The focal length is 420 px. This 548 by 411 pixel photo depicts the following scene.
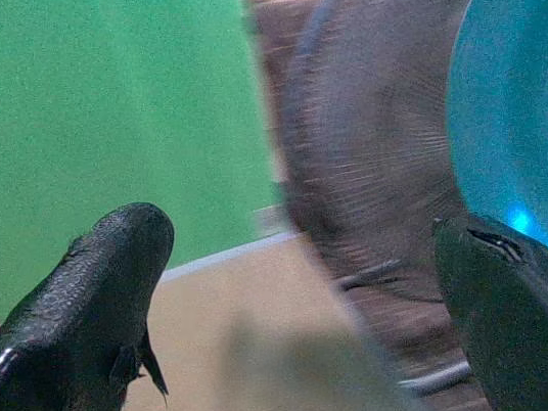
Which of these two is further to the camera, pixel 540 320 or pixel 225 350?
pixel 225 350

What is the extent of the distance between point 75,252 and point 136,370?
26 mm

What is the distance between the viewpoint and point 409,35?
1.379 feet

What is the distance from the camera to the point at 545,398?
0.065 metres

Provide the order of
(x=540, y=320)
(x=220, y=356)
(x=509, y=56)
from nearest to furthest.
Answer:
(x=540, y=320) → (x=509, y=56) → (x=220, y=356)

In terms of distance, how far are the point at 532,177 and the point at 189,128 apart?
24.1 cm

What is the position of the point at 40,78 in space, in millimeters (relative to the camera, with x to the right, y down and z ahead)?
(-171, -93, 297)

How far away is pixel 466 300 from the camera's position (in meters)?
0.085

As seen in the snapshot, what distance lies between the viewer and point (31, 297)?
64mm

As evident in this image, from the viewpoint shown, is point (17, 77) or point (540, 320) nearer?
point (540, 320)

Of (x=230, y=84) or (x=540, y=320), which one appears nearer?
(x=540, y=320)

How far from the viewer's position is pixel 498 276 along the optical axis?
0.075 m

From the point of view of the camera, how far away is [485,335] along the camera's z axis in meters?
0.079

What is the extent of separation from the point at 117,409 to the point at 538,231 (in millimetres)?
203

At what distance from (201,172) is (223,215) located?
4.5 cm

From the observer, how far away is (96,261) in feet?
0.230

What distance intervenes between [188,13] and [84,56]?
8.3 cm

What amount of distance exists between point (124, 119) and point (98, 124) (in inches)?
0.78

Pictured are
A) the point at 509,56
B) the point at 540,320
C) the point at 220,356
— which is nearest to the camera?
the point at 540,320

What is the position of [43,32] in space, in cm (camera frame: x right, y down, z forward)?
(-16.2, -12.2, 28.5)

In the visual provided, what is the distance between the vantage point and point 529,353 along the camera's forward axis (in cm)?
6.8

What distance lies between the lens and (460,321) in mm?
88

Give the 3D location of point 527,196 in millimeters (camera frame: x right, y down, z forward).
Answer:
(125, -4, 207)
